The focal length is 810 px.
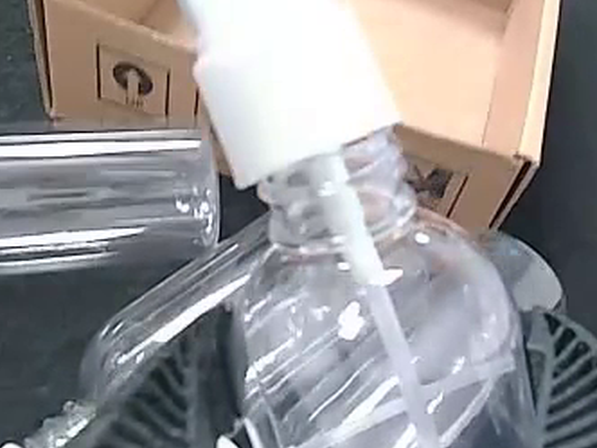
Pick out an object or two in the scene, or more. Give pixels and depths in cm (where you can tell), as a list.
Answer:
- cardboard box (534, 65): 25.3 cm
- clear bottle (367, 360)

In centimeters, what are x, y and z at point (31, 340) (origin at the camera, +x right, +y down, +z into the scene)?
(-7.0, 3.1, 23.0)

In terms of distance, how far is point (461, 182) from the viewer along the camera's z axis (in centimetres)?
23.1

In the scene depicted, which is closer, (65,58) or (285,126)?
(285,126)

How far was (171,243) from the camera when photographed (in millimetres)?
228

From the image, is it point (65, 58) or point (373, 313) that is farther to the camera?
point (65, 58)

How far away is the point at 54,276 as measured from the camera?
24.2cm

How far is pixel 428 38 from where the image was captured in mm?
349

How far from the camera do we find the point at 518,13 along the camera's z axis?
0.333 metres

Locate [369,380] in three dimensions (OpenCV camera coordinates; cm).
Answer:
(1.0, 2.2, 11.8)

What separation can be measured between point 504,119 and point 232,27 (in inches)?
7.07

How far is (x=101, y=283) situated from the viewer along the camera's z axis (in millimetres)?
244

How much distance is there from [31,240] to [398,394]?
0.434ft

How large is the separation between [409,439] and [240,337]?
0.097 feet

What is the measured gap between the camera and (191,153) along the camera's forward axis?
0.748 ft

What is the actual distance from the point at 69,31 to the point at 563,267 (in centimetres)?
17.3

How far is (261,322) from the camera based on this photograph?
0.125 metres

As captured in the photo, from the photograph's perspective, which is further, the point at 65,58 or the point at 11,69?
the point at 11,69
